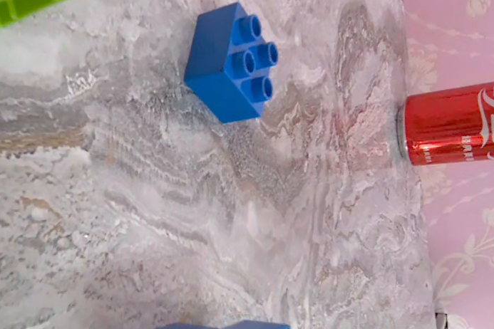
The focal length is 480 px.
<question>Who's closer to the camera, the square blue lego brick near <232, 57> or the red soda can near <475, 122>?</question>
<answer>The square blue lego brick.</answer>
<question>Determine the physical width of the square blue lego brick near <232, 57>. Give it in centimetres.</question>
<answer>About 3.5 centimeters.</answer>
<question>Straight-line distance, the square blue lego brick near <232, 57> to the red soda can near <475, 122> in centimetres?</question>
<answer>About 33.6 centimeters.</answer>
